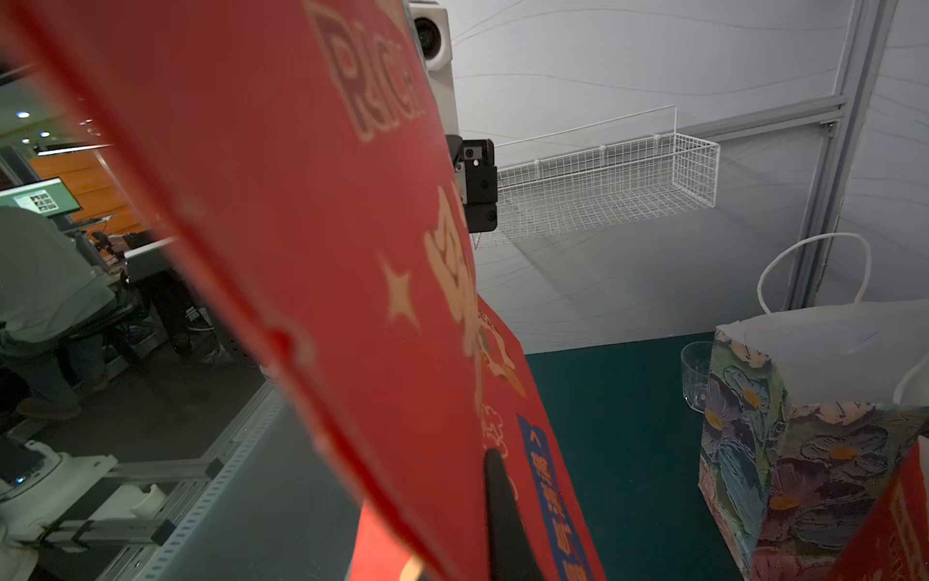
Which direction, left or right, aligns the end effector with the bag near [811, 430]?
right
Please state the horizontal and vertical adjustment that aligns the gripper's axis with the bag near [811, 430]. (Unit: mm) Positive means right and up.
(274, -134)
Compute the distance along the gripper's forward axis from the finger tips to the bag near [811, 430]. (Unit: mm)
129
